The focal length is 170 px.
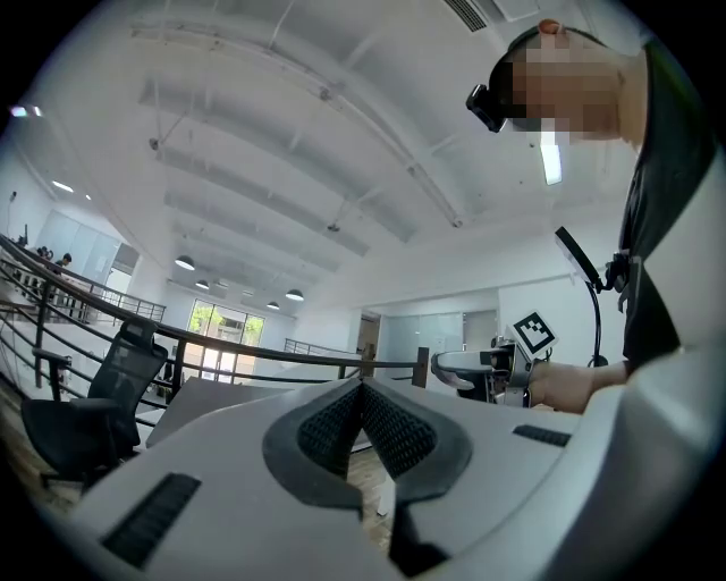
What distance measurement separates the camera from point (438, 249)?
3.233 meters

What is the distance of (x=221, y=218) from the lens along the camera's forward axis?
3779 millimetres

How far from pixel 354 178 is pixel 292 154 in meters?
1.101

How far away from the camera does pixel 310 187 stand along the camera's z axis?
2996mm

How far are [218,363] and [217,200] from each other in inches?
275.75

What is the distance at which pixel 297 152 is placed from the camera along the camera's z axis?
2.206 m

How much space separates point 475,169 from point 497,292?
1.901 m

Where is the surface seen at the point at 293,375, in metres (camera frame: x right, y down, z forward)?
(-1.260, 1.478, 2.789)

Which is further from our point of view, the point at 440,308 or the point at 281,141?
the point at 440,308

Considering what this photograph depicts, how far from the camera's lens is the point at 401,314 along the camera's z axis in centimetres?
578.6

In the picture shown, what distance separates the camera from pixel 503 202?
88.92 inches

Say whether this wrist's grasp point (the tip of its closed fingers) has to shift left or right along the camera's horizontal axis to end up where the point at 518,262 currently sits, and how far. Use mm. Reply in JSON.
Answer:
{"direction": "right", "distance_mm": 2393}

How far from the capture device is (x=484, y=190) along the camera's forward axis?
2.170 meters

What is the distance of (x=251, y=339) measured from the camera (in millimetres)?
6338

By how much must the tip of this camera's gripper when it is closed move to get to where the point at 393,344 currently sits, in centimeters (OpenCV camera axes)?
(101.5, 173.6, 565.2)

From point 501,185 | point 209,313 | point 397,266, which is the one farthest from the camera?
point 209,313

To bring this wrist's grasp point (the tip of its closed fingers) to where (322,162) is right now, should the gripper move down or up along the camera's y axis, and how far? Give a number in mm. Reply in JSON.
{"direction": "up", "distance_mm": 2189}

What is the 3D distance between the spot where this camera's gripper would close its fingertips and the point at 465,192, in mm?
3214

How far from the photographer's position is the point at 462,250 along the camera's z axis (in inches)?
112.54

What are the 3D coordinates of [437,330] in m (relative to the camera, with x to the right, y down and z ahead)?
(2.190, 1.129, 4.809)

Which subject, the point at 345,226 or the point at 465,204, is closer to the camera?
the point at 465,204

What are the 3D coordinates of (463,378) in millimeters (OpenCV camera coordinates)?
(158, 136, 234)

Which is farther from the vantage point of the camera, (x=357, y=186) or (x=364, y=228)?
(x=364, y=228)

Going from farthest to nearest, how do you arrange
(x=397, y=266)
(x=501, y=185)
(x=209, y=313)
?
1. (x=209, y=313)
2. (x=397, y=266)
3. (x=501, y=185)

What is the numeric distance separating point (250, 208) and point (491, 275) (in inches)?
209.72

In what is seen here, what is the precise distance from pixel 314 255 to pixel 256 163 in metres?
3.207

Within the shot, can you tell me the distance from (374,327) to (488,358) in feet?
20.082
